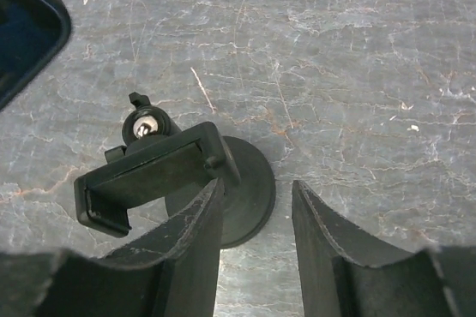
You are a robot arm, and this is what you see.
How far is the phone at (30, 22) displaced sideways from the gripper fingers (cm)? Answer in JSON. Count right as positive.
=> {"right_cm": -8.6}
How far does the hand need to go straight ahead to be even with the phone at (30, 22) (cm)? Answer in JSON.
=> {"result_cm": 3.5}
